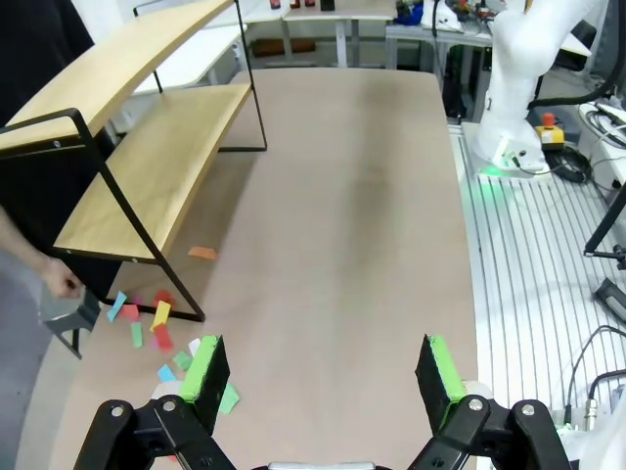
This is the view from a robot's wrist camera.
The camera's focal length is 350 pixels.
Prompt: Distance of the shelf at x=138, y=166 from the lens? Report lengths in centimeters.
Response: Approx. 48.8 centimeters

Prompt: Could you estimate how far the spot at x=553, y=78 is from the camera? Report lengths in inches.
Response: Approx. 90.2 inches

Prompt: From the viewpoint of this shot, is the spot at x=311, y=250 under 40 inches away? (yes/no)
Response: Yes

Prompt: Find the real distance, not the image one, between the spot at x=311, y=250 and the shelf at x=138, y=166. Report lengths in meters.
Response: Approx. 0.305 meters

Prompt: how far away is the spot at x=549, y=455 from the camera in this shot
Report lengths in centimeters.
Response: Approx. 6.3 centimeters

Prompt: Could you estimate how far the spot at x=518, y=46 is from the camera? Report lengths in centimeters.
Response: Approx. 58.8 centimeters

